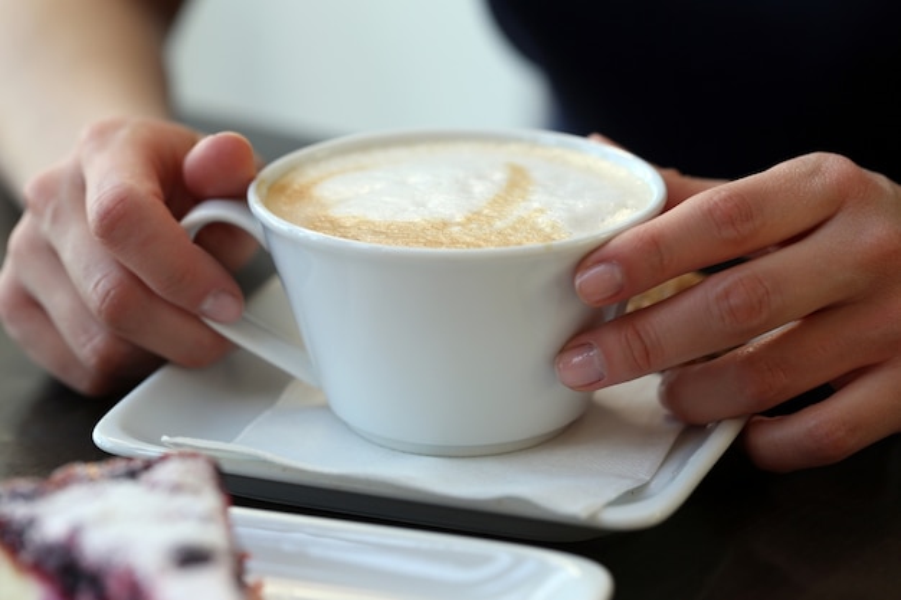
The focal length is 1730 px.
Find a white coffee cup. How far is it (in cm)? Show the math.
Pixel: (429, 312)
Edges: (183, 222), (610, 317)
Apparent span = √((610 - 183)² + (317 - 222)²) = 437 px
Physical span ≈ 10.5 cm
Distance from the camera = focal length × physical span / apparent span = 1730 × 10.5 / 437 = 41.6 cm
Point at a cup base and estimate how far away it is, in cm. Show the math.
Pixel: (451, 448)
Edges: (350, 428), (557, 433)
Apparent span = √((557 - 350)² + (433 - 428)²) = 207 px
Physical span ≈ 5.1 cm
Distance from the camera = focal length × physical span / apparent span = 1730 × 5.1 / 207 = 42.6 cm
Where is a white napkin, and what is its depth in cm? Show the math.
Pixel: (495, 479)
Edges: (163, 441), (664, 458)
Apparent span = √((664 - 163)² + (458 - 441)²) = 501 px
Physical span ≈ 12.4 cm
Distance from the camera = focal length × physical span / apparent span = 1730 × 12.4 / 501 = 42.8 cm
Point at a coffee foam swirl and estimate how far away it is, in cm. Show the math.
Pixel: (458, 193)
Edges: (265, 196), (648, 193)
Apparent span = √((648 - 265)² + (196 - 193)²) = 383 px
Physical span ≈ 9.9 cm
Distance from the camera = focal length × physical span / apparent span = 1730 × 9.9 / 383 = 44.7 cm
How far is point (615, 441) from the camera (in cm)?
43.7
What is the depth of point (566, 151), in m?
0.488
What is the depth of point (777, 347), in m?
0.438
